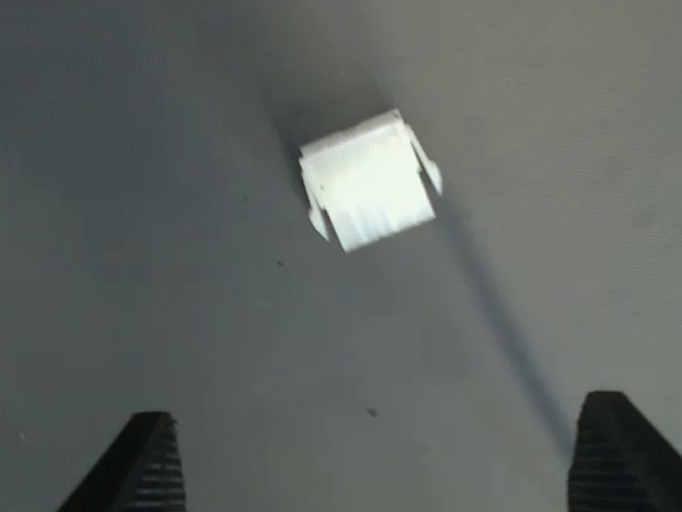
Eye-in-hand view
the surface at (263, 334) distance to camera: 0.210 meters
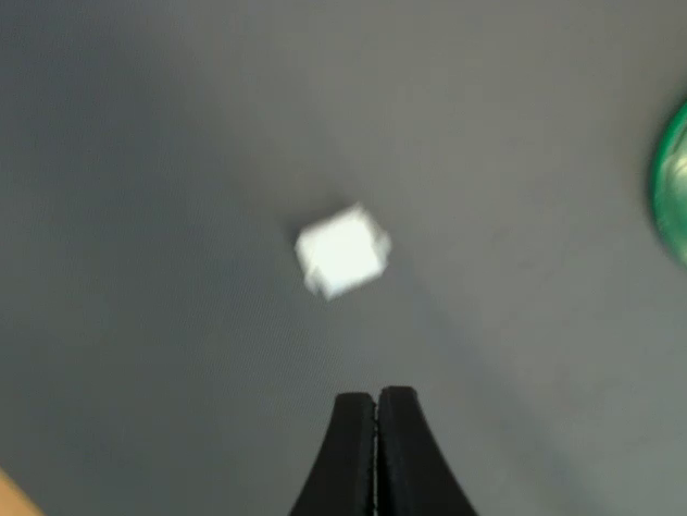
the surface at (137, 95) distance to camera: 0.226 meters
